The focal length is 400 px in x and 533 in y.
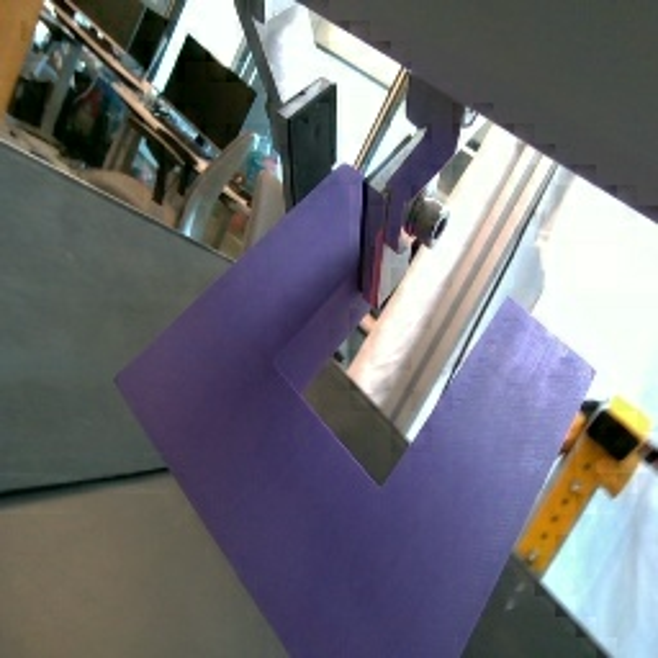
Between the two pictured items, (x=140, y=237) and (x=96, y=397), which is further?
(x=140, y=237)

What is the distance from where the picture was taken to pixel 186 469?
0.332ft

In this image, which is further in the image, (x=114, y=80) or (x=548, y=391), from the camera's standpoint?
(x=114, y=80)

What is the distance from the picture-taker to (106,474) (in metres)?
0.357

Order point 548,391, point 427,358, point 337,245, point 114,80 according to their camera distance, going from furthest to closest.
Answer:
1. point 114,80
2. point 427,358
3. point 337,245
4. point 548,391

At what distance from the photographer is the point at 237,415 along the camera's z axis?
0.353 ft

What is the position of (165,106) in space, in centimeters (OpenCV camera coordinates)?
(-127.4, -136.1, 325.4)

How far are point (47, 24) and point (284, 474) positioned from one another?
4473 mm

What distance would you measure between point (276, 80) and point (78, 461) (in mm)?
318

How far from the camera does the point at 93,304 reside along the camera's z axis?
0.372m

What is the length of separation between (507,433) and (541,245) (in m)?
0.514

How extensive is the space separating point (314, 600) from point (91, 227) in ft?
1.263

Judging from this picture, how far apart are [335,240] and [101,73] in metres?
4.761

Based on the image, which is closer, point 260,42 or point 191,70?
point 260,42

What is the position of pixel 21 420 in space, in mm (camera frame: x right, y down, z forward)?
(-229, 52, 302)

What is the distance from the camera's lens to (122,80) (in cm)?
326.2

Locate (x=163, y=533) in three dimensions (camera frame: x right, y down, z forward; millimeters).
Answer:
(-143, 139, 360)

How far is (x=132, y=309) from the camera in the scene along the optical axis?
41.0 centimetres

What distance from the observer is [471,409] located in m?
0.108

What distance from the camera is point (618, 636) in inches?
18.00

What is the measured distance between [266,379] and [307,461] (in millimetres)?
21

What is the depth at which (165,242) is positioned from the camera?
0.468 meters

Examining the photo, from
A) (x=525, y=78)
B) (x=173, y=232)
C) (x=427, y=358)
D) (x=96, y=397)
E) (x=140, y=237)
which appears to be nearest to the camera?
(x=525, y=78)
